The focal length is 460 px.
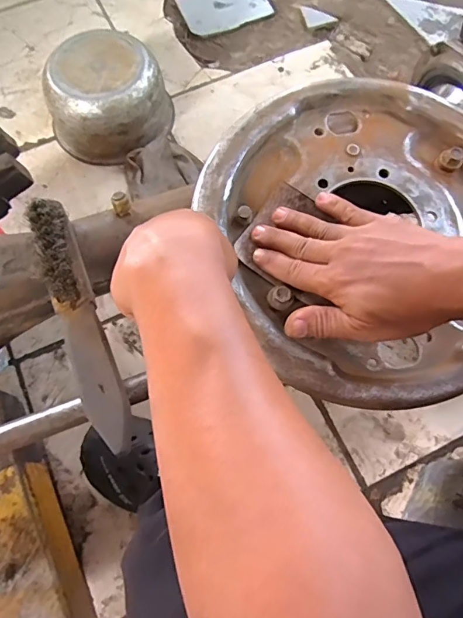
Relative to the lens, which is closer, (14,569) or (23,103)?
(14,569)

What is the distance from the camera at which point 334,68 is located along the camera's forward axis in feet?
3.07

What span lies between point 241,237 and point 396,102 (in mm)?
202

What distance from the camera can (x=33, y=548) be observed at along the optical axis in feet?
1.58

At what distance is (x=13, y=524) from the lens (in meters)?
0.49

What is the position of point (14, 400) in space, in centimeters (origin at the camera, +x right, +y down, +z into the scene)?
(-27.4, 11.5, 57.5)

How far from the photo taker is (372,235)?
33.4 centimetres

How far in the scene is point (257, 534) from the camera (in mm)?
162

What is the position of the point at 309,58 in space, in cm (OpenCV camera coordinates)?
(16.1, -51.5, 94.1)

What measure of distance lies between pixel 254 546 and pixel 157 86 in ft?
2.67

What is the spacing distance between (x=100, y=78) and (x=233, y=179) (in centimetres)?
52.3

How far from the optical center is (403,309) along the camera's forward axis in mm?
308

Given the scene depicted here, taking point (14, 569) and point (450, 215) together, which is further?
point (14, 569)

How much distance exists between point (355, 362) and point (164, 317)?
0.20 metres

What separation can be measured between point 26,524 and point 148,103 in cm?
66.8

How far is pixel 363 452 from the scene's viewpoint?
26.32 inches

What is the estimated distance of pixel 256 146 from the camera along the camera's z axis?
41.9cm

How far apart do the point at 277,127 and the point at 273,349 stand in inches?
8.21

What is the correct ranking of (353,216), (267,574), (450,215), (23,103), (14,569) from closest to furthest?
(267,574)
(353,216)
(450,215)
(14,569)
(23,103)

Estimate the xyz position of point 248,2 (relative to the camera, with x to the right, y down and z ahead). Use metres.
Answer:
(0.037, -0.664, 0.991)

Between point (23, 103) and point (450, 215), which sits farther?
point (23, 103)

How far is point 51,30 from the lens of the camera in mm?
970

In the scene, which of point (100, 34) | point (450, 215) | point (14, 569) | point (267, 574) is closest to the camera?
point (267, 574)
